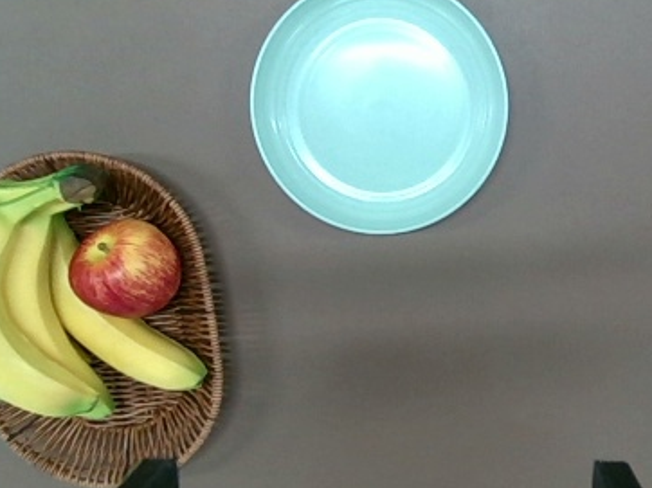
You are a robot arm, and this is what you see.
Input: Do you know how wide the red apple is?
Output: 79 mm
Input: What's the range from the camera to the brown wicker basket?
Output: 591 mm
Input: Camera-to-plate at (377, 81) range?
Output: 549 mm
